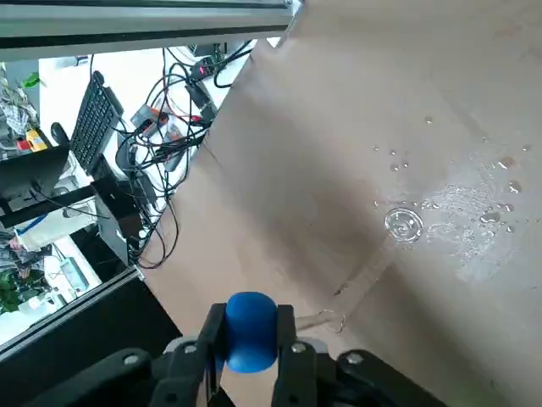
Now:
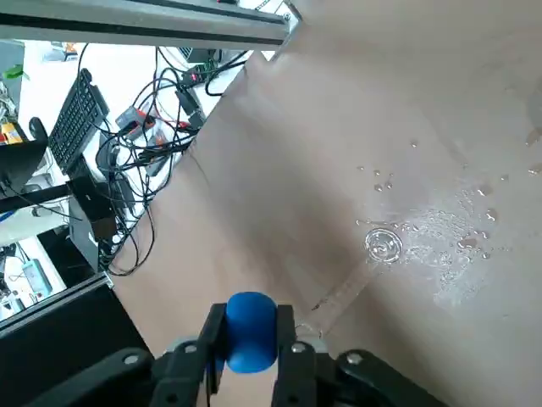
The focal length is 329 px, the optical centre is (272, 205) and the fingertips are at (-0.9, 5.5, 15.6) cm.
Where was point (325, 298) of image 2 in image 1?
[346, 282]
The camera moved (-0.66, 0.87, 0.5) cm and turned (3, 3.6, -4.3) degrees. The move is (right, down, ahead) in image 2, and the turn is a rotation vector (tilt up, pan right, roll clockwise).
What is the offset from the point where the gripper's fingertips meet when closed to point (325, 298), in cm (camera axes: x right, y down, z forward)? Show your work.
Match in image 1: (346, 282)
Lens distortion: small
Corrected for the turn = (346, 282) rotated by (-3, -3.6, 4.3) degrees = (319, 304)
Disparity in x = 319 - 325 = -6 px, too small to triangulate
Depth by eye: about 38.8 cm
Right of the camera = (x - centre x) * depth / focal length = (325 - 272) * 38.8 / 329 = 6.3 cm
Down from the camera = (y - centre y) * depth / focal length = (298 - 205) * 38.8 / 329 = 11.0 cm
From the fingertips = (right, down, depth) - fingertips = (6.3, 11.0, 38.8) - (-0.9, 5.5, 15.6) = (7.2, 5.5, 23.2) cm
If I closed now, would that point be between the fingertips? no
